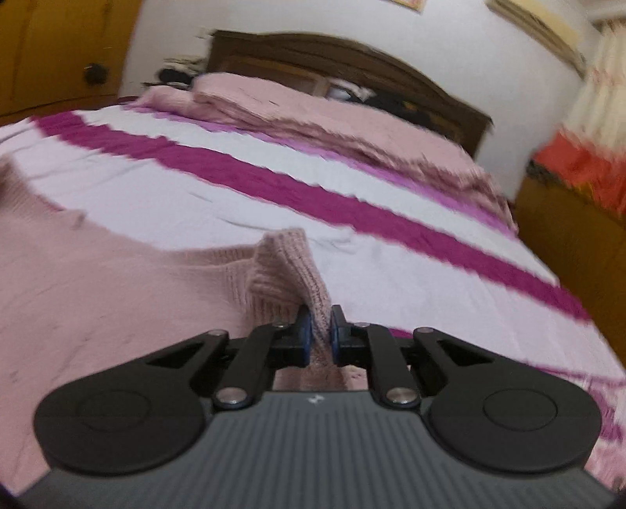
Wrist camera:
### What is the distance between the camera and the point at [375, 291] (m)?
0.309

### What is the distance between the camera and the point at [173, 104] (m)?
0.934

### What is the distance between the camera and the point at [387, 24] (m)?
1.567

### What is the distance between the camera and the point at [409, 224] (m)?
0.573

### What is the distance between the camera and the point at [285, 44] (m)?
1.692

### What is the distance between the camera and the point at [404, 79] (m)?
1.697

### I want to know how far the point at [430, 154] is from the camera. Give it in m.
1.116

